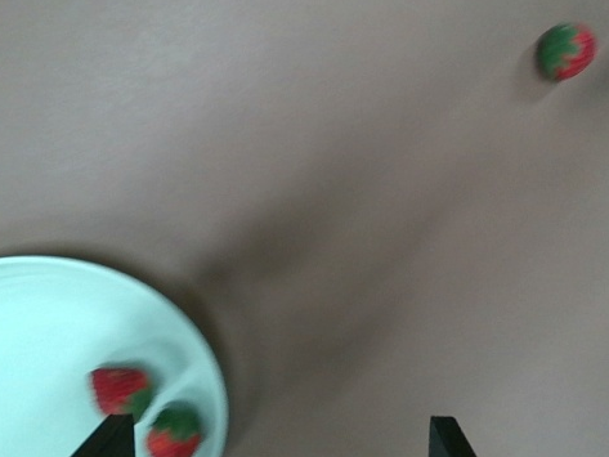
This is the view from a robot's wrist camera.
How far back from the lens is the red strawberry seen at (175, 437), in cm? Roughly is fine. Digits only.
28
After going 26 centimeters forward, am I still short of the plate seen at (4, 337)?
Nope.
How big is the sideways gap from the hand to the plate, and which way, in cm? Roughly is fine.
16 to the left
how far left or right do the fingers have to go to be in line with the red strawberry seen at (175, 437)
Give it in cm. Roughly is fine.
7 to the left
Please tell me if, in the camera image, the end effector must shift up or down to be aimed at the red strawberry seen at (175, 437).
down
